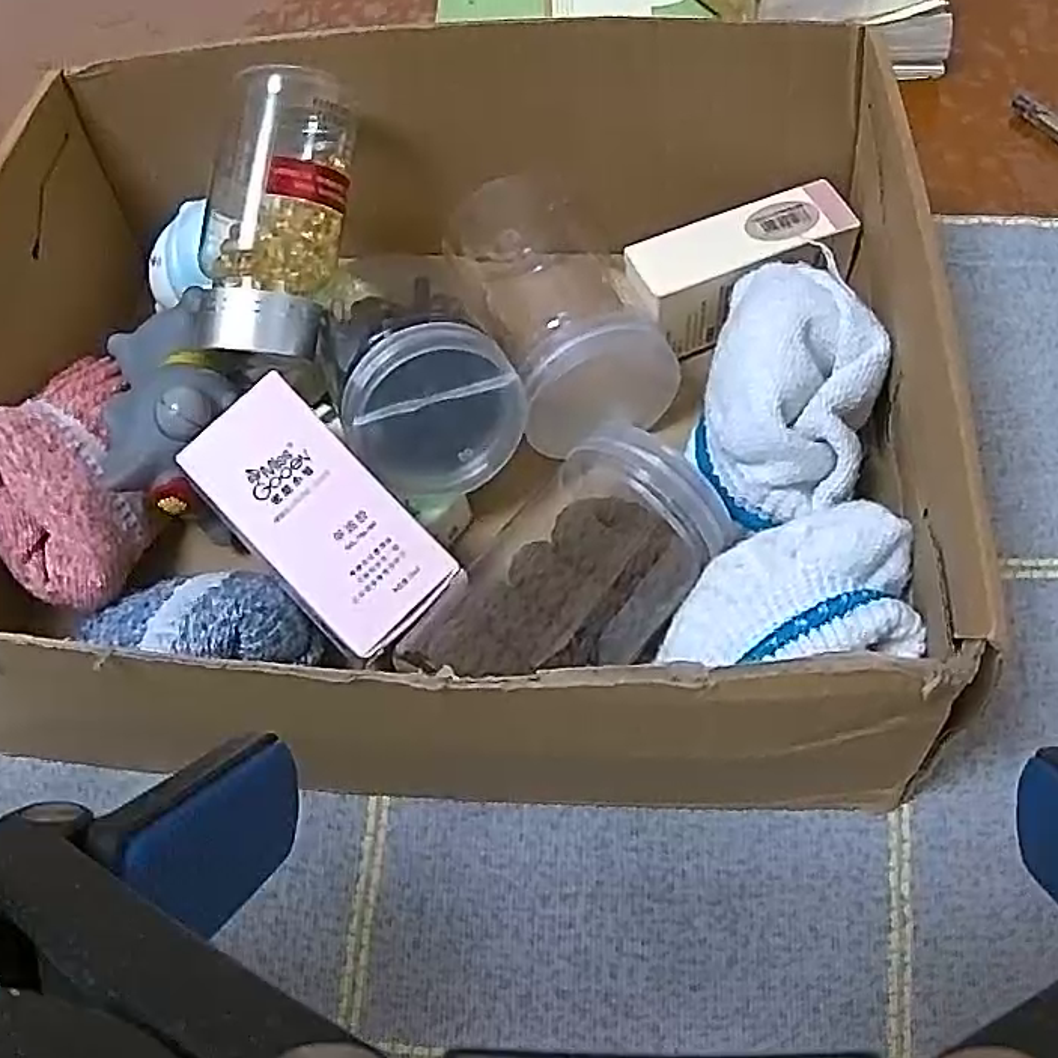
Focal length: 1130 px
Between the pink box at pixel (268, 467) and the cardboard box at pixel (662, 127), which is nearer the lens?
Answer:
The pink box
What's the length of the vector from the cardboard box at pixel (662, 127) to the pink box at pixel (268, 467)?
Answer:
17.3cm
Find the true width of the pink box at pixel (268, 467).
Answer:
3.8cm
